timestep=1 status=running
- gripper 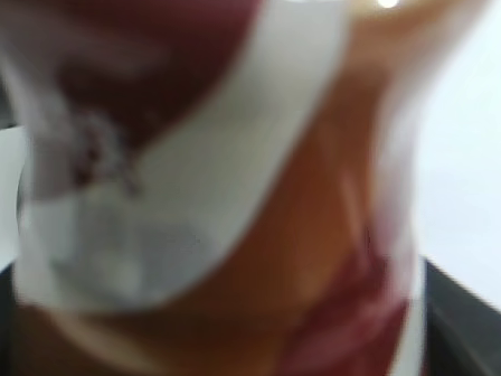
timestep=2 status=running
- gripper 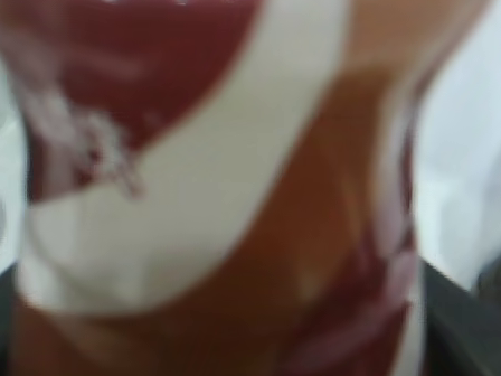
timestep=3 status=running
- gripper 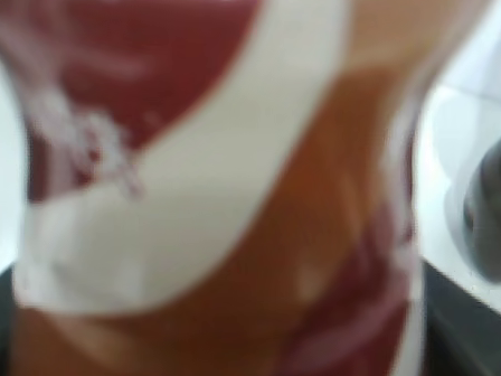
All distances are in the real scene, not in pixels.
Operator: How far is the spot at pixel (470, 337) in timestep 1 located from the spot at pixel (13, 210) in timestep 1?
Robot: Around 21.0 centimeters.
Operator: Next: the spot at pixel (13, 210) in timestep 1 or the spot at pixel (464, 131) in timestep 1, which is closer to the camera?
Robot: The spot at pixel (13, 210) in timestep 1 is closest.
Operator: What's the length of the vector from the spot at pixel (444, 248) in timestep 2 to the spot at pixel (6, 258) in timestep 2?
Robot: Close to 24.7 centimeters.
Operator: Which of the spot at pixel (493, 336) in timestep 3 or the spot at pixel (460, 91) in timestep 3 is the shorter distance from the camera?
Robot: The spot at pixel (493, 336) in timestep 3, by the look of it.
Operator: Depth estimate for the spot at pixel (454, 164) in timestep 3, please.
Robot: Estimated at 27.7 centimeters.
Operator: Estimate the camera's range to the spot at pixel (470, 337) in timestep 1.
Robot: It's 7.7 centimeters away.
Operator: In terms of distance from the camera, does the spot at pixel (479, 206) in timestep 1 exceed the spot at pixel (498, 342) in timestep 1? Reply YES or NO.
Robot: YES
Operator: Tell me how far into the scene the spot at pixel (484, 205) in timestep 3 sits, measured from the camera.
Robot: 20.5 centimeters or so.
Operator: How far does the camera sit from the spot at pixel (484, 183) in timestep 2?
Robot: I'd estimate 31.9 centimeters.
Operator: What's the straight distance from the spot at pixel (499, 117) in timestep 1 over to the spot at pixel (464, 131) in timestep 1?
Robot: Around 1.9 centimeters, point to point.
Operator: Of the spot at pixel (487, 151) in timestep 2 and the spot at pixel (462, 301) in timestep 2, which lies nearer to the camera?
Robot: The spot at pixel (462, 301) in timestep 2.
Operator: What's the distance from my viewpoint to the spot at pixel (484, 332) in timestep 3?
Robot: Close to 7.9 centimeters.
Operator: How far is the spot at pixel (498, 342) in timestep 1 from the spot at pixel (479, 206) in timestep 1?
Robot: Somewhere around 20.4 centimeters.
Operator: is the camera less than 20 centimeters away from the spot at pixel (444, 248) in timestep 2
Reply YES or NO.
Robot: NO
